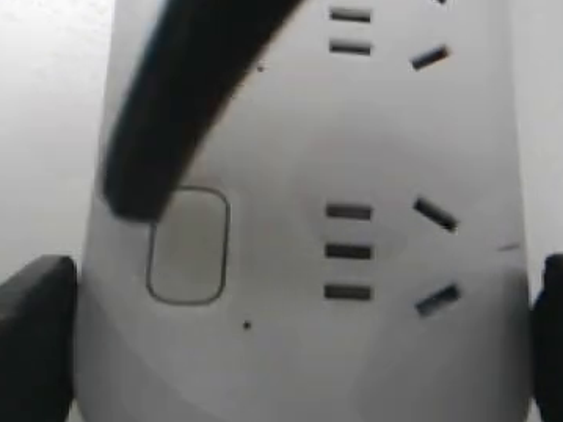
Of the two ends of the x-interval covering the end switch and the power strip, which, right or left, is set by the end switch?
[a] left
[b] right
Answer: a
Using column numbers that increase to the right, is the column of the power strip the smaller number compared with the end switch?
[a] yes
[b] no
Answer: b
